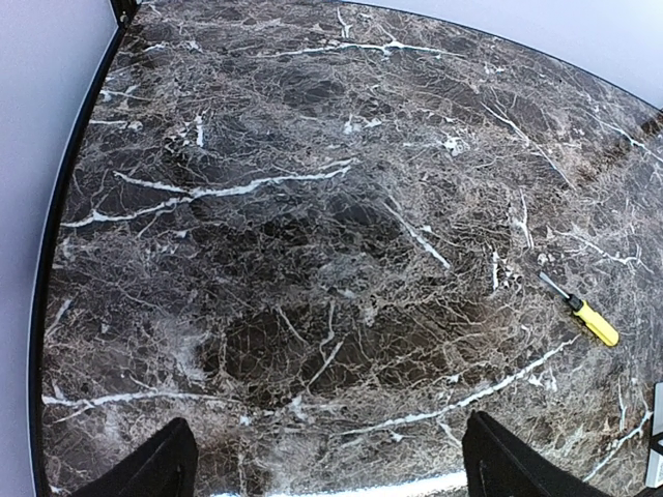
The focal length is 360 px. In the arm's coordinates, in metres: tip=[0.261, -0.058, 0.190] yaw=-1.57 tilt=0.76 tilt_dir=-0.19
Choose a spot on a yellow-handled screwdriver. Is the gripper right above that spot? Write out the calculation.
Yellow-handled screwdriver: pixel (595, 321)
Where the gripper would land: (290, 393)
Offset right in the image ≈ 0.328 m
Offset up in the image ≈ 0.041 m
Image right, in the arm's axes = (cos(yaw), sin(yaw)) = (cos(-1.57), sin(-1.57)) = (0.001, -1.000)
Image up, in the arm's axes = (-sin(yaw), cos(yaw)) = (1.000, 0.001)
Move = offset right * image right + offset up * image up = 0.328 * (0.001, -1.000) + 0.041 * (1.000, 0.001) = (0.041, -0.328) m
Goal = tip + move = (0.261, -0.058) + (0.041, -0.328) = (0.302, -0.386) m
Length of the move = sqrt(0.041^2 + (-0.328)^2) = 0.331 m
Lined up (within 0.02 m)? 0.331 >= 0.02, so no
